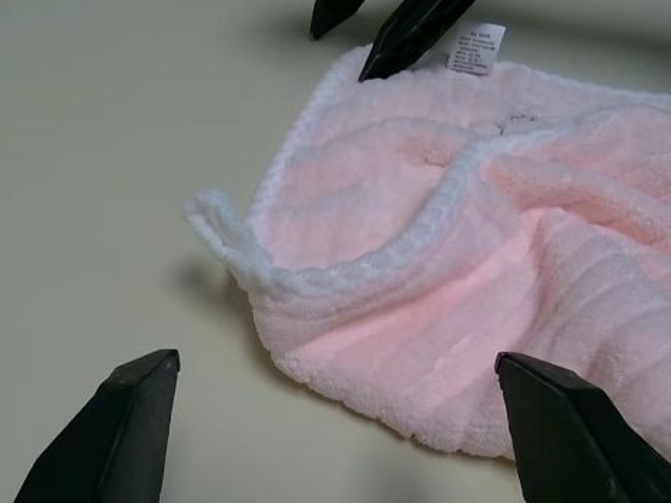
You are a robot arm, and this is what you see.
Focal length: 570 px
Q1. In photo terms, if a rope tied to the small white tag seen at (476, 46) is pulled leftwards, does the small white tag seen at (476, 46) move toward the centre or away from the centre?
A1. toward the centre

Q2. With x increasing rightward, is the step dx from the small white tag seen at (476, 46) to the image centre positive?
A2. no

